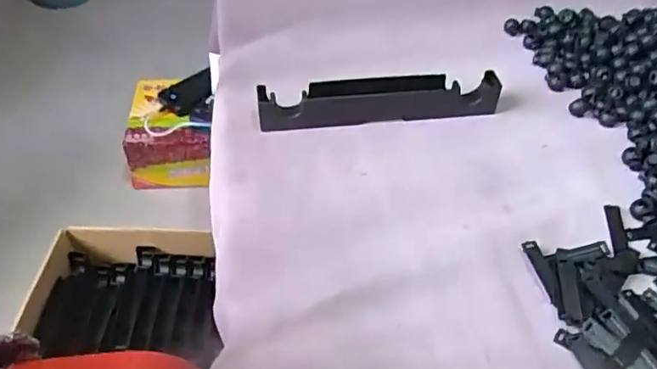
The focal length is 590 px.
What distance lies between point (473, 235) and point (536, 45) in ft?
0.887

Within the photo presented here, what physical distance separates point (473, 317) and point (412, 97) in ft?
0.653

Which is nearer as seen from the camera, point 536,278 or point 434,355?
point 434,355

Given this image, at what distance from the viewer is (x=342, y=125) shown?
1.585 feet

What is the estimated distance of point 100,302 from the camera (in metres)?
0.840

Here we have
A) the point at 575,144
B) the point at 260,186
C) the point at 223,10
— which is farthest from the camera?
the point at 223,10

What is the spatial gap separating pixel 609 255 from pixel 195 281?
0.591 metres

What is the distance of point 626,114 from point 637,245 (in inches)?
5.82

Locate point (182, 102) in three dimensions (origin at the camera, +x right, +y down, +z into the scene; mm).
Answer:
(-292, -166, 1197)

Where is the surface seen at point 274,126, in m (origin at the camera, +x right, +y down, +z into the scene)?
(-0.043, -0.046, 0.472)

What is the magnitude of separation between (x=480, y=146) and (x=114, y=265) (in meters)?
0.599

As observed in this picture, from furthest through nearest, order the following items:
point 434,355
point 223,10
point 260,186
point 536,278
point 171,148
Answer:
point 171,148
point 223,10
point 260,186
point 536,278
point 434,355

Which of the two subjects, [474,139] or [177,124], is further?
[177,124]

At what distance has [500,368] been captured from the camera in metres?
0.330

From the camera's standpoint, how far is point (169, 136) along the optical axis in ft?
3.565

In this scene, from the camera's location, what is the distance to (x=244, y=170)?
1.436 feet

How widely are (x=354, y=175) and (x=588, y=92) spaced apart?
23.5 cm

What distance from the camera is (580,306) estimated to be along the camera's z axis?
349 mm

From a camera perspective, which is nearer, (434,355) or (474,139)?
(434,355)

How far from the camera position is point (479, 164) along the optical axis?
1.480 feet

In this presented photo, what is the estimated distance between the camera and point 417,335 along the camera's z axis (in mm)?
342

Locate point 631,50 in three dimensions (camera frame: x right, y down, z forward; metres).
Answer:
(0.274, -0.121, 0.519)

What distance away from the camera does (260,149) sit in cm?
46.7
